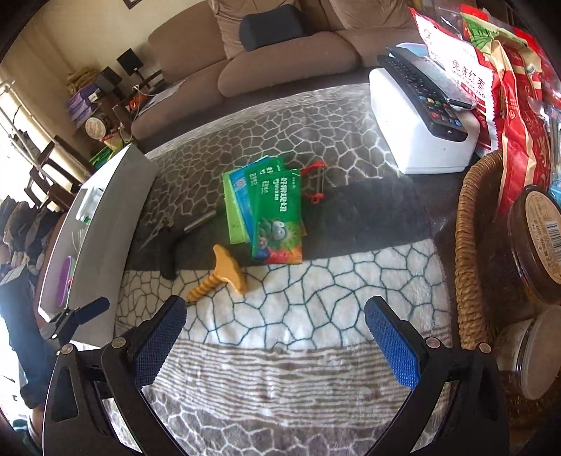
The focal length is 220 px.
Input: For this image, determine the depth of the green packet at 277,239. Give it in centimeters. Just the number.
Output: 24.5
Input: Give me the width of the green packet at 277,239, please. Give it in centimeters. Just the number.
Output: 5.7
